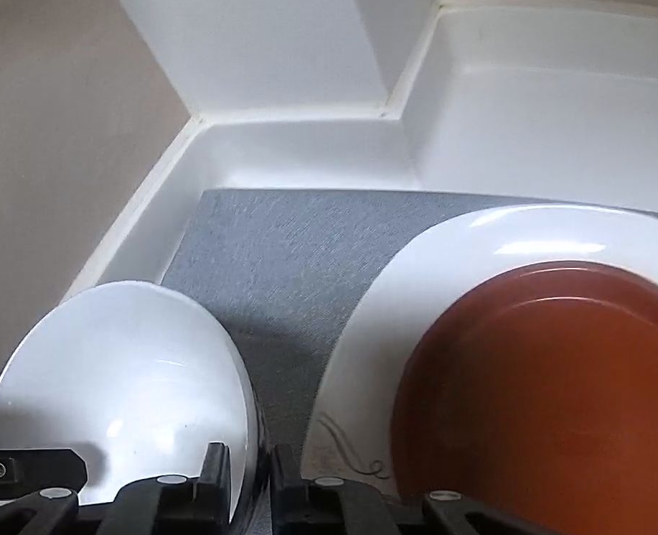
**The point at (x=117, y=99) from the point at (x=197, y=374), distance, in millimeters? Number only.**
208

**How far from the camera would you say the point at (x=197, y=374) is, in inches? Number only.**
6.9

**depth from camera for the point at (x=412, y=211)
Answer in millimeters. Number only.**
306

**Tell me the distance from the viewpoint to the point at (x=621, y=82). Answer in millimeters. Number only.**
339

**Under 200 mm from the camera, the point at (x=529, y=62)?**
no

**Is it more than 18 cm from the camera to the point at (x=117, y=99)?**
yes

